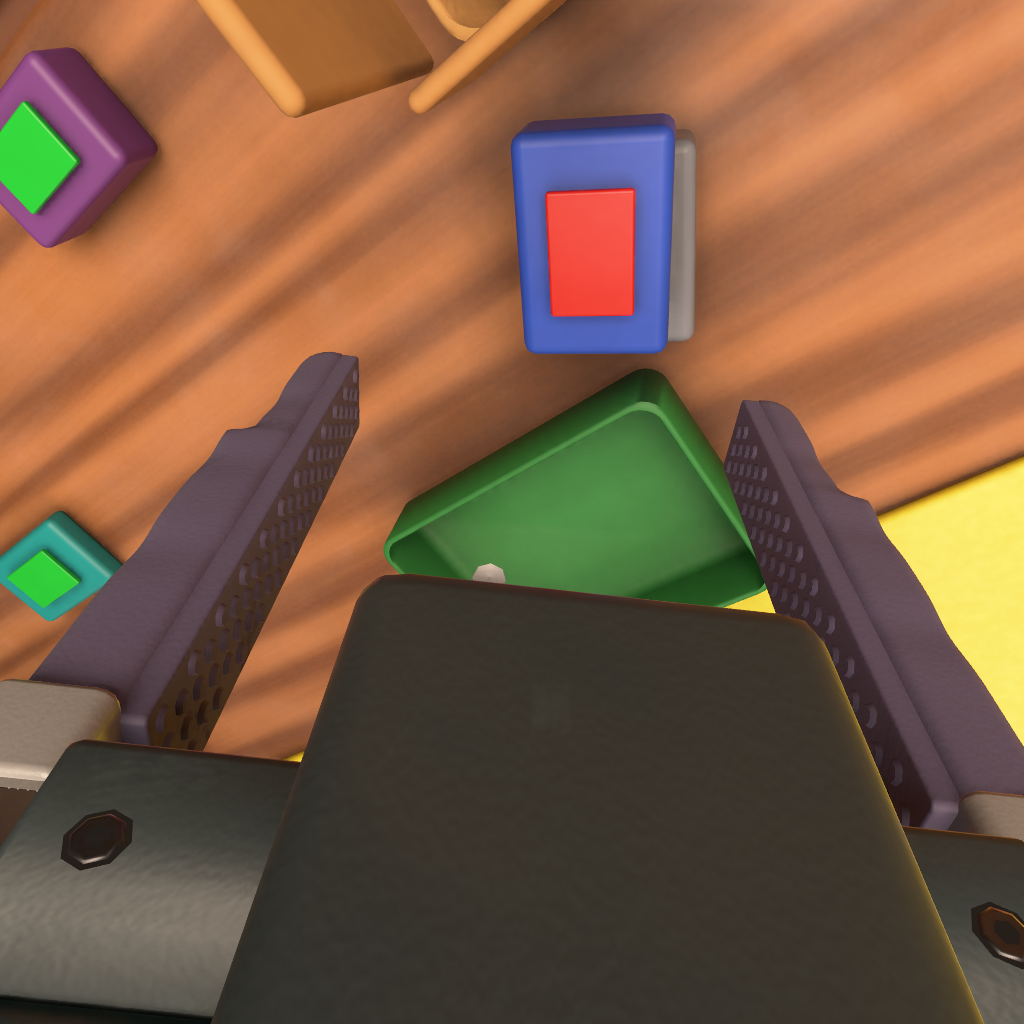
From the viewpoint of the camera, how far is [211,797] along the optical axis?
0.197ft

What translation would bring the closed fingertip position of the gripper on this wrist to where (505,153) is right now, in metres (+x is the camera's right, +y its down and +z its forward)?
(-0.010, -0.105, 0.104)

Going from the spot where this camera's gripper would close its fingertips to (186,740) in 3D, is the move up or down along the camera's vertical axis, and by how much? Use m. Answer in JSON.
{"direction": "down", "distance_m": 0.048}

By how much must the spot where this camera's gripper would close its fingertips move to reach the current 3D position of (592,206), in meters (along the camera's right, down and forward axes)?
(0.015, -0.064, 0.049)

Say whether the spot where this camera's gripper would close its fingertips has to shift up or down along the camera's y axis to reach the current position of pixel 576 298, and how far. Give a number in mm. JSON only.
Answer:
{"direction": "up", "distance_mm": 43}

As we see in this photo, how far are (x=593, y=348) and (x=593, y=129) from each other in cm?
6.3

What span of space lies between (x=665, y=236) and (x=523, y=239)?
42 mm

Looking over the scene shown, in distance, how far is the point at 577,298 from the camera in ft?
0.761

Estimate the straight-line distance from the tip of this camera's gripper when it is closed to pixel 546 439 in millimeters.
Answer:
137

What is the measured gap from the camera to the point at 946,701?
9.1 centimetres

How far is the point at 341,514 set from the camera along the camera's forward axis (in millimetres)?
377

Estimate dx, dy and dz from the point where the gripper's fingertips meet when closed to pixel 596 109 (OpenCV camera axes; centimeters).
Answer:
(2.1, -11.3, 9.1)

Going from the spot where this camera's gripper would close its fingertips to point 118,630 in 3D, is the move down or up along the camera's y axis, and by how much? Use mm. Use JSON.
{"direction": "down", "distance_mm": 35}

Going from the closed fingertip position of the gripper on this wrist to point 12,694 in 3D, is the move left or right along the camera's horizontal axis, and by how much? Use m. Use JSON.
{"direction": "left", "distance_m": 0.057}

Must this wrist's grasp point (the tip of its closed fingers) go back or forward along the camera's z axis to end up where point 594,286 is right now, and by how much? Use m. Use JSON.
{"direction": "forward", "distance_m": 0.062}

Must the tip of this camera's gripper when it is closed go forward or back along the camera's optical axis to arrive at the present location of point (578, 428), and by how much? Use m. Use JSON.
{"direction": "forward", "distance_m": 0.123}

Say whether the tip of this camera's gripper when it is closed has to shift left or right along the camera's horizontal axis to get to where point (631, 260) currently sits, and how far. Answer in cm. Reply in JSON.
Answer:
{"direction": "right", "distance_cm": 2.7}

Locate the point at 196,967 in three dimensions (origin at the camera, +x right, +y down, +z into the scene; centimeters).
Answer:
(-2.0, 2.9, 5.0)

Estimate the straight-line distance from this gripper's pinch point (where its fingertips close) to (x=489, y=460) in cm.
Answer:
16.2

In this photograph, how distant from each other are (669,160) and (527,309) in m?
0.059
